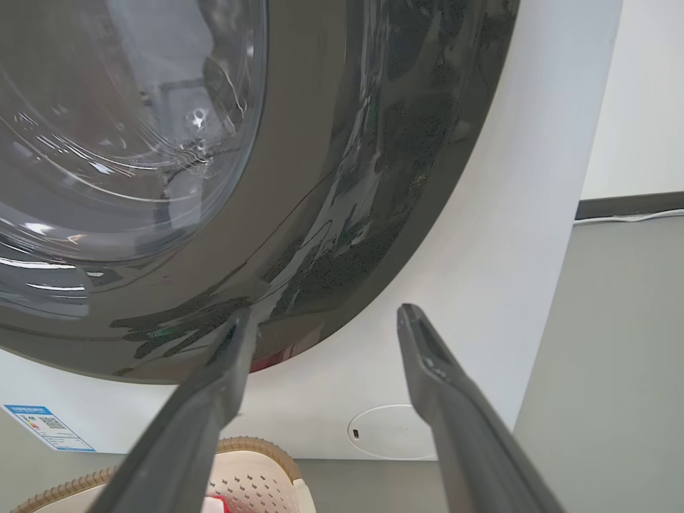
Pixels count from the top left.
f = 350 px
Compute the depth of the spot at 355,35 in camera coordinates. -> Estimated at 12 centimeters.
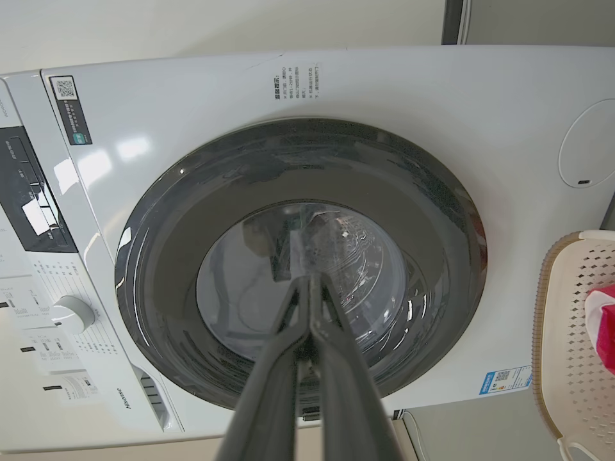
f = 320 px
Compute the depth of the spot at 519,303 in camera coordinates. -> Estimated at 48 centimeters.
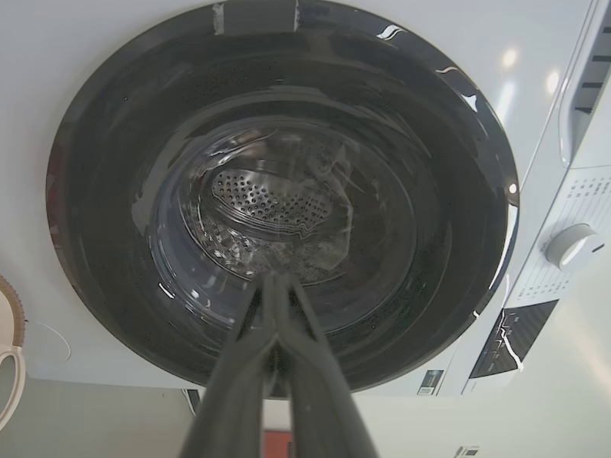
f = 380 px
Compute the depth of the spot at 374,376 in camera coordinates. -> Estimated at 50 centimeters.
